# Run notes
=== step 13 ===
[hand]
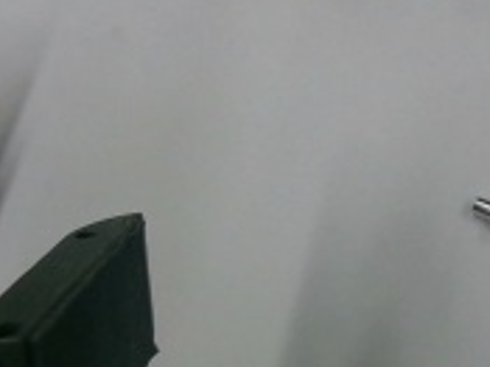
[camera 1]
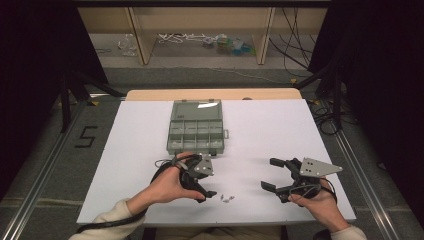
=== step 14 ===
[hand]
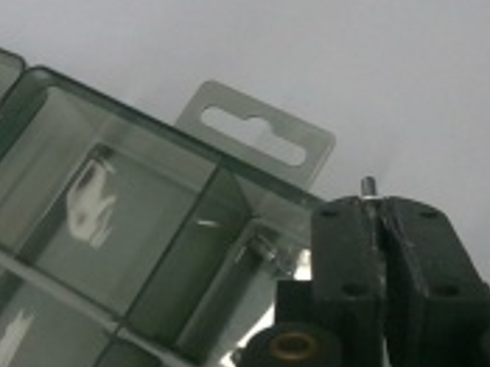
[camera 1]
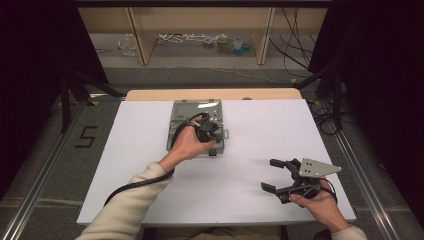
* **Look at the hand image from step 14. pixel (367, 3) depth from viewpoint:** 20.9 centimeters
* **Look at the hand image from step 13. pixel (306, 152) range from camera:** 17.0 centimeters
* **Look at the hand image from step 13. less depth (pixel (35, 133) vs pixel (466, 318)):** pixel (466, 318)
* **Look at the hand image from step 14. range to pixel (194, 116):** 16.5 centimeters
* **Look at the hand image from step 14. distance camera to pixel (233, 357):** 17.1 centimeters
